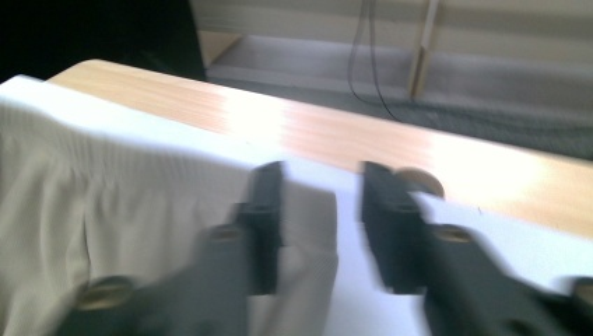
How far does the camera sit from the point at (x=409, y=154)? The camera is 292 mm from the point at (x=409, y=154).
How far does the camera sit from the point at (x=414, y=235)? The camera is 72 mm from the point at (x=414, y=235).
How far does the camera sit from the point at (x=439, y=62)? The camera is 1521 mm from the point at (x=439, y=62).
